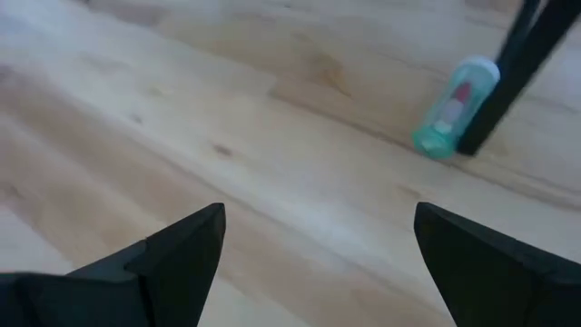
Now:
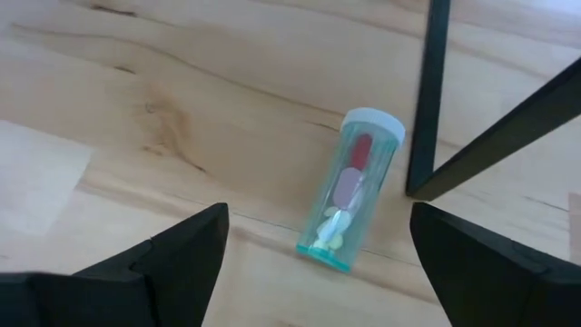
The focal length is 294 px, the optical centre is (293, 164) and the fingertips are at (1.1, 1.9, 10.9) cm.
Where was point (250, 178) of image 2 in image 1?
[380, 103]
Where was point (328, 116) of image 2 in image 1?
[437, 74]
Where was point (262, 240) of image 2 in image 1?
[386, 136]
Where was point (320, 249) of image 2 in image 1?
[439, 131]
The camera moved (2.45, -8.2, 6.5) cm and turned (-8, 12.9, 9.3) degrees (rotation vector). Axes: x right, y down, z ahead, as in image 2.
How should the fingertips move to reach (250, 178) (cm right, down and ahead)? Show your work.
In image 1: (380, 103)
Lens distortion: small
Without the rotation = (380, 103) rotated by (8, -12.9, -9.3) degrees = (299, 54)
Shift in y = 54 - 178 = -124 px
Pixels from centre = 54 - 164 = -110 px
Depth = (focal length * move down - pixels from centre * move ahead) / shift = (294 * (-8.2) - (-110) * 6.5) / (-124) = (-2410.8 - (-715)) / (-124) = -1695.8 / (-124) = 13.7 cm
Right of the camera = (x - centre x) * depth / focal length = (250 - 293) * 13.7 / 294 = -2.0 cm
Down from the camera = (y - centre y) * depth / focal length = (178 - 164) * 13.7 / 294 = 0.7 cm
Offset = (right, down, depth) - fingertips = (-2.0, 0.7, 13.7) - (1.1, 1.9, 10.9) = (-3.1, -1.2, 2.8) cm
Between the fingers? no
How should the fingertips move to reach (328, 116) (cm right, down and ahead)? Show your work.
In image 1: (437, 74)
Lens distortion: small
Without the rotation = (437, 74) rotated by (8, -12.9, -9.3) degrees = (349, 19)
Shift in y = 19 - 116 = -97 px
Pixels from centre = 19 - 164 = -145 px
Depth = (focal length * move down - pixels from centre * move ahead) / shift = (294 * (-8.2) - (-145) * 6.5) / (-97) = (-2410.8 - (-942.5)) / (-97) = -1468.3 / (-97) = 15.1 cm
Right of the camera = (x - centre x) * depth / focal length = (328 - 293) * 15.1 / 294 = 1.8 cm
Down from the camera = (y - centre y) * depth / focal length = (116 - 164) * 15.1 / 294 = -2.5 cm
Offset = (right, down, depth) - fingertips = (1.8, -2.5, 15.1) - (1.1, 1.9, 10.9) = (0.7, -4.4, 4.2) cm
Between the fingers? no
